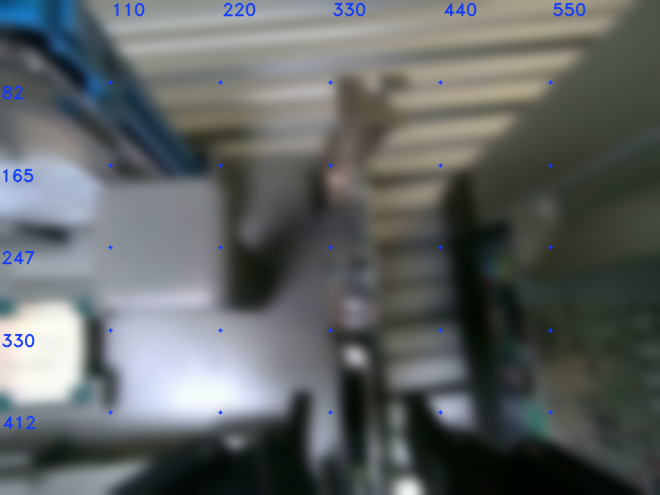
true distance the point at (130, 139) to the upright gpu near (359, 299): 9.3 centimetres.
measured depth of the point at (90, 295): 21.0 centimetres.
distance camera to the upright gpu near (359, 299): 14.6 centimetres.
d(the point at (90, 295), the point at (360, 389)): 15.5 centimetres.
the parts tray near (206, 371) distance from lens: 21.6 centimetres.
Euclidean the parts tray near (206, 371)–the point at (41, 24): 17.4 centimetres.
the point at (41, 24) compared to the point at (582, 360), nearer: The point at (41, 24).
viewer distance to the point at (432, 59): 25.5 centimetres.
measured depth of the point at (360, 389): 13.9 centimetres.
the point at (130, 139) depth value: 12.8 centimetres.
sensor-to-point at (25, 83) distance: 9.3 centimetres.
